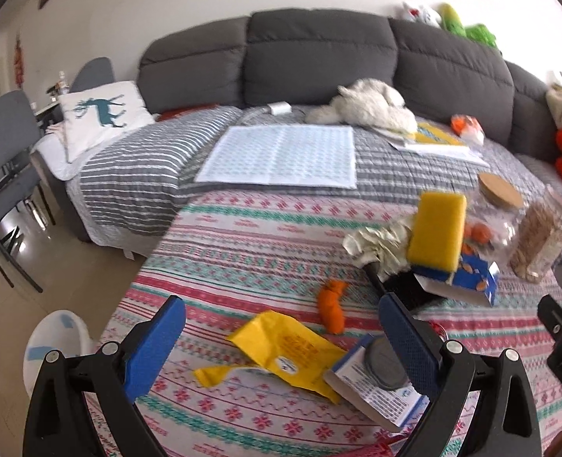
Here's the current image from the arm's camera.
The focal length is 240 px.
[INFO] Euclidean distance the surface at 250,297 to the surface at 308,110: 64.5 cm
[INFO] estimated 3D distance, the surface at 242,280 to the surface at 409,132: 52.4 cm
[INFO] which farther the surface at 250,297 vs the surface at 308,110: the surface at 308,110
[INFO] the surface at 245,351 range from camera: 19.8 cm
